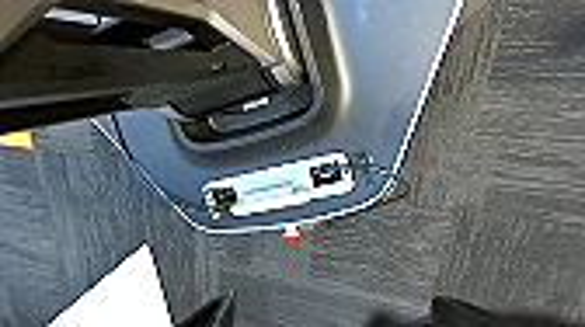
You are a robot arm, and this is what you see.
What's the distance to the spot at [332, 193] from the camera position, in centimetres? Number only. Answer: 40.0
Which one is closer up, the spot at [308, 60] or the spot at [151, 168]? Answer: spot at [308, 60]
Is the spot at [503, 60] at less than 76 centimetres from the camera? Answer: yes
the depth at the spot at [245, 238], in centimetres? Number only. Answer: 84.1
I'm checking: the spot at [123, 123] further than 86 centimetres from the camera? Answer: no
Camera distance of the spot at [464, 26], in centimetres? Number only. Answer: 55.0
